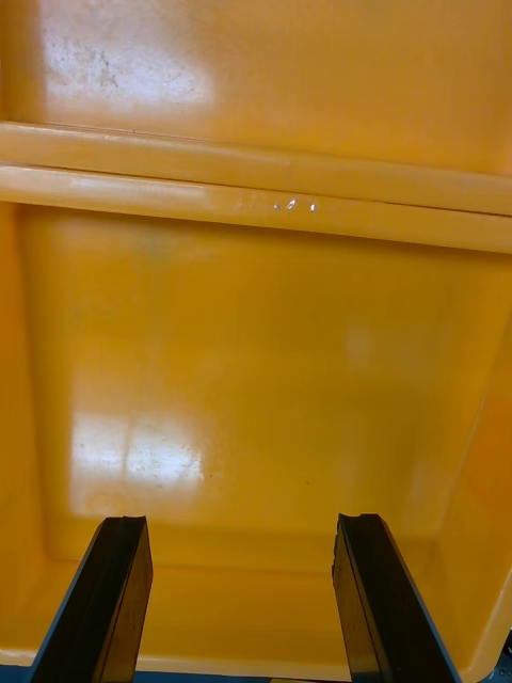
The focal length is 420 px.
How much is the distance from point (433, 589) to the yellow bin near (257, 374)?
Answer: ~0.227 m
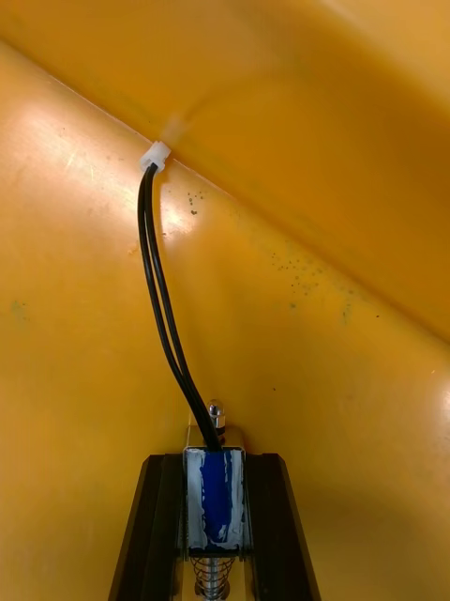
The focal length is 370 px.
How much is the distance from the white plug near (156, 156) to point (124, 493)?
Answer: ~0.095 m
